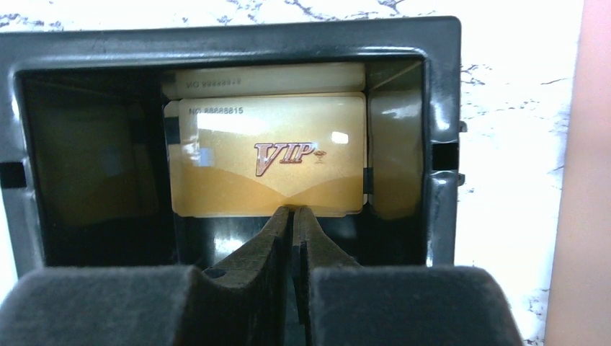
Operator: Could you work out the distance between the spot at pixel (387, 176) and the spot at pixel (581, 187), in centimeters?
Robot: approximately 11.0 centimeters
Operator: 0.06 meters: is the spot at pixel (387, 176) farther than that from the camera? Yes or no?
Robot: yes
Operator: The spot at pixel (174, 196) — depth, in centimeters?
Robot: approximately 14.3 centimeters
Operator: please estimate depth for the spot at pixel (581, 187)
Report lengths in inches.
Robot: approximately 5.9 inches
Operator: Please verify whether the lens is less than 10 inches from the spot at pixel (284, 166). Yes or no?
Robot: yes
